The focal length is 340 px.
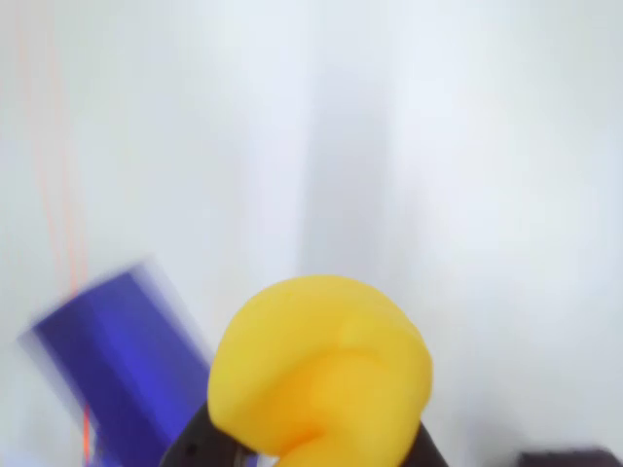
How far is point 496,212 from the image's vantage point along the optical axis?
23.6 cm

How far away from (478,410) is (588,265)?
0.123 m

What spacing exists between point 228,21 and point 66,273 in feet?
0.955

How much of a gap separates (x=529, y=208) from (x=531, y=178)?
0.80 inches

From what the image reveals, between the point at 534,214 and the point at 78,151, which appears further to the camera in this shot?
the point at 78,151

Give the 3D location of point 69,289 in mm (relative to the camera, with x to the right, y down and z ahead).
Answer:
(-224, 35, 354)

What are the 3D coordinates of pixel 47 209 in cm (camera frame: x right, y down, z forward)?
(-25.2, -4.9, 36.1)

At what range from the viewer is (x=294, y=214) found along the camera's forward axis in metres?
0.279

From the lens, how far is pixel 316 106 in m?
0.272

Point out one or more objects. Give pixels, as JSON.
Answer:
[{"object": "box", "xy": [117, 360]}, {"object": "yellow duck", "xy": [322, 375]}]

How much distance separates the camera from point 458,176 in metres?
0.243

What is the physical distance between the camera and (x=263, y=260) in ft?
0.938

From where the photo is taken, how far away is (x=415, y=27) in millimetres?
249

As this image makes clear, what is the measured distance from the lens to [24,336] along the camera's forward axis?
14.73 inches

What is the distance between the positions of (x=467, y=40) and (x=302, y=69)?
12.1cm

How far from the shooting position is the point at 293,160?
0.915 ft
